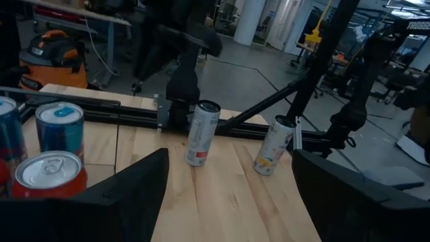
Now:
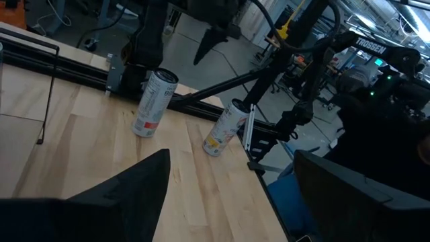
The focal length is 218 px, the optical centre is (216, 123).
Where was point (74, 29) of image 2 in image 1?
[123, 76]
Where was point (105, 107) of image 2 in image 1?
[159, 144]
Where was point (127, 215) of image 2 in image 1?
on the gripper
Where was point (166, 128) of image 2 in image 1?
[216, 154]
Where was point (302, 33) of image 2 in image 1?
[336, 36]
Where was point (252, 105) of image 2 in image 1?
[297, 118]
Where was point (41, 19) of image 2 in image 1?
[97, 75]
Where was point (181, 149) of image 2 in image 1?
[233, 173]
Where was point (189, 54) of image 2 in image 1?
[224, 77]
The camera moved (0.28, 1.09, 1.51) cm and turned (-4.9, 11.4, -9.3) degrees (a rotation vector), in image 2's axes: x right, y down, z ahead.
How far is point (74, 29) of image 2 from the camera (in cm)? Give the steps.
Same point in image 1: (123, 76)
Lens distortion: small
Without the rotation = (123, 76) rotated by (4.9, -11.4, 9.3) degrees = (75, 29)
Parallax in x = 75 − 74 = 1 px, too small to triangulate
Depth ≈ 257.3 cm
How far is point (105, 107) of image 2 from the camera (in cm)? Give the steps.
Same point in image 1: (159, 144)
Lens distortion: small
Without the rotation = (159, 144) rotated by (4.9, -11.4, 9.3) degrees = (108, 112)
Parallax in y = 112 − 107 = 5 px, too small to triangulate
Depth ≈ 51.9 cm
